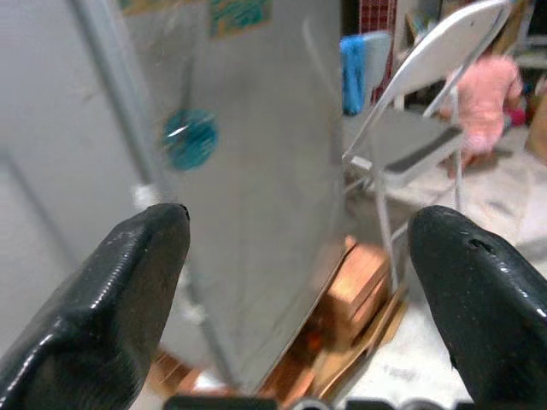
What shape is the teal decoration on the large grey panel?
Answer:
Round
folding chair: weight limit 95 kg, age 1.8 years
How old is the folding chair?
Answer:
1.8 years
Looking at this photo, what's the depth of the round blue sticker at (191, 137)? In centimetres, please. No need to be exact. Say it as you would aloud.
Answer:
Thirty-nine centimetres
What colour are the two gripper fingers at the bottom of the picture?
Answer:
The gripper fingers are black.
In three-dimensional space, how far apart are the round blue sticker at (191, 137) and the spot at (247, 171)? In centimetres, please. No need to be exact. Say it as you would aloud.
Answer:
Eleven centimetres
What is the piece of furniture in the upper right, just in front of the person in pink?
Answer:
A folding chair
